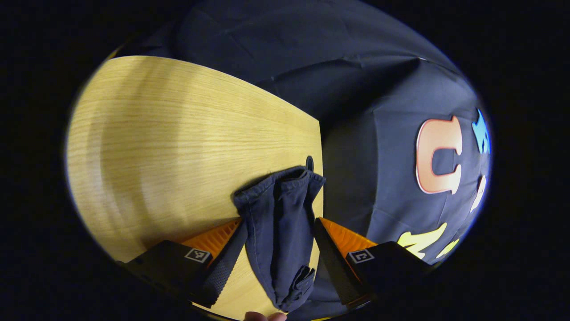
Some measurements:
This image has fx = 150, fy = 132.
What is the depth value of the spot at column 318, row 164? 44 centimeters.
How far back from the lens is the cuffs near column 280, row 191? 20 centimeters.
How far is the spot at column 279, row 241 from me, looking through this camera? 19 centimeters.
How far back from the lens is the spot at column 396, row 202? 35 centimeters.
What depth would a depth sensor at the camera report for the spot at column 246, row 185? 17 centimeters.
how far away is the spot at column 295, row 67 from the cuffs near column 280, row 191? 47 centimeters.
